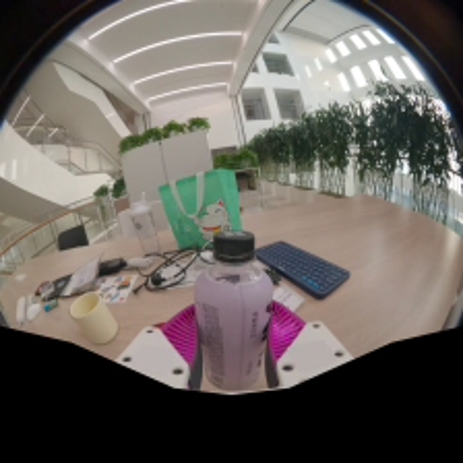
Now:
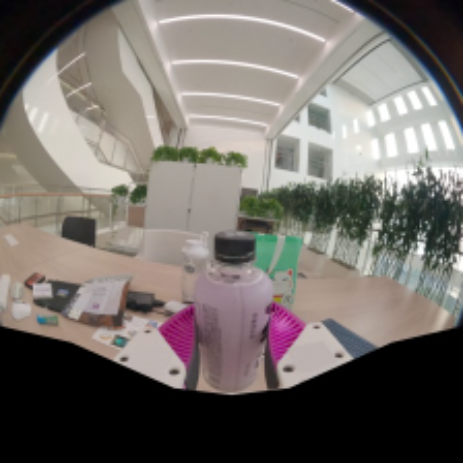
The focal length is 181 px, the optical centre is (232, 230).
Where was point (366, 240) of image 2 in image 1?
[349, 167]
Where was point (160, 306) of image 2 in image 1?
[126, 265]
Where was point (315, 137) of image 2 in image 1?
[278, 82]
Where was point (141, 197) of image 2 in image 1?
[121, 189]
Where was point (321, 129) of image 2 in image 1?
[283, 73]
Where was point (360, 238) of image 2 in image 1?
[340, 166]
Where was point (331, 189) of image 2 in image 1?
[301, 125]
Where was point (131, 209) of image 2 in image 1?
[116, 204]
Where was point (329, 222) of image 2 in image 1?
[307, 157]
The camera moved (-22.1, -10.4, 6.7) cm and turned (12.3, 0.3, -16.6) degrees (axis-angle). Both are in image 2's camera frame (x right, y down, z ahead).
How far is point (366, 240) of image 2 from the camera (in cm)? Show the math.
Match in image 1: (349, 167)
Lens distortion: too large to triangulate
Depth ≈ 229.0 cm
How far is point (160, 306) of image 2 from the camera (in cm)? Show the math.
Match in image 1: (126, 265)
Lens distortion: too large to triangulate
Depth ≈ 49.8 cm
